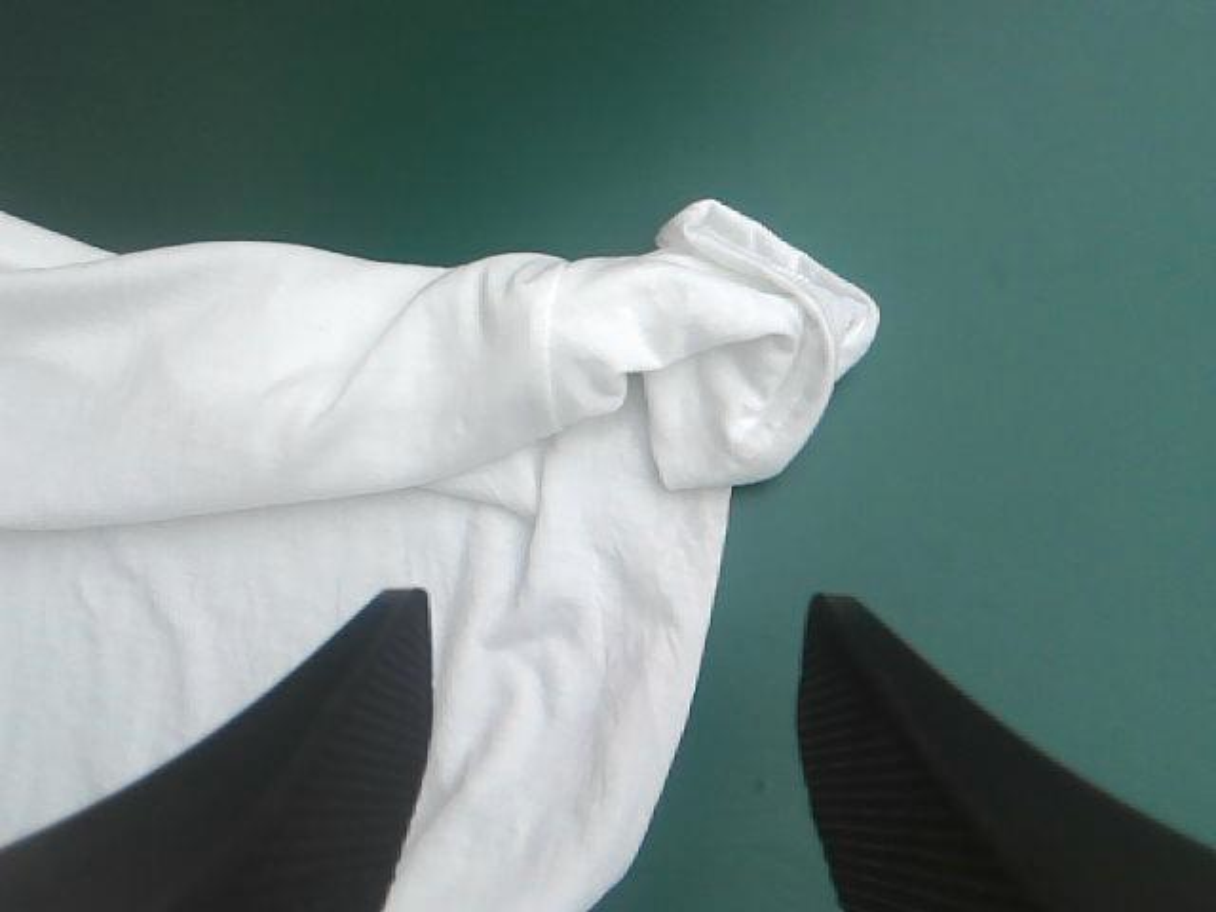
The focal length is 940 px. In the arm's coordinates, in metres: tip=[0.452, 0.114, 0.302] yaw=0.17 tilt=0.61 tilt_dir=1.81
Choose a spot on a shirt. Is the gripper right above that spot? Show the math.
Shirt: at (249, 572)
Going straight down, the gripper lands at: (633, 649)
Offset right in the image ≈ -0.143 m
Offset up in the image ≈ 0.025 m
Image right, in the arm's axes = (cos(yaw), sin(yaw)) = (cos(0.17), sin(0.17)) = (0.986, 0.169)
Image up, in the arm's axes = (-sin(yaw), cos(yaw)) = (-0.169, 0.986)
Move = offset right · image right + offset up · image up = -0.143 · (0.986, 0.169) + 0.025 · (-0.169, 0.986) = (-0.145, 0.000) m
Goal = tip + move = (0.452, 0.114) + (-0.145, 0.000) = (0.307, 0.114) m
Distance to move = √((-0.145)² + 0.000²) = 0.145 m
Lined up (within 0.02 m)? 0.145 ≥ 0.02, so no
